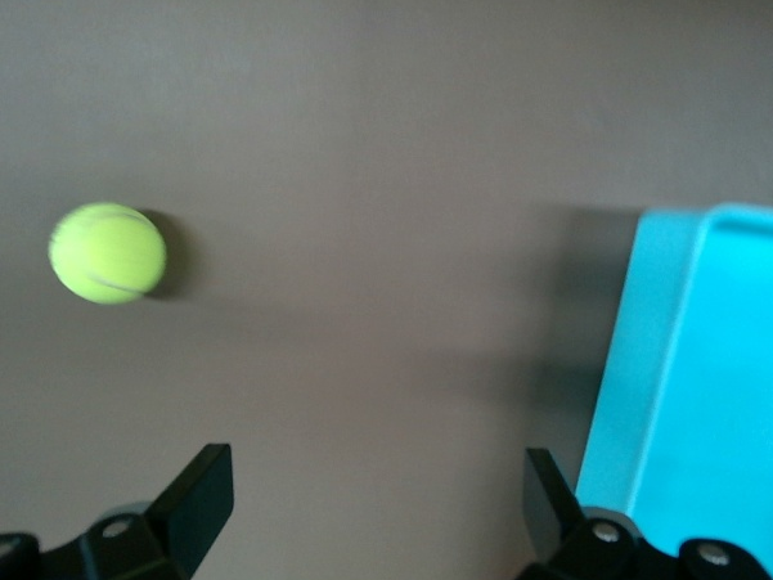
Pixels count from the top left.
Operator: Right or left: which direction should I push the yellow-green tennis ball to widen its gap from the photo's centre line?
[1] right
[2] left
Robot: [2]
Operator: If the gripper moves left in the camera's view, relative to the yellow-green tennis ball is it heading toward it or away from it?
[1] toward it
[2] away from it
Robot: [1]
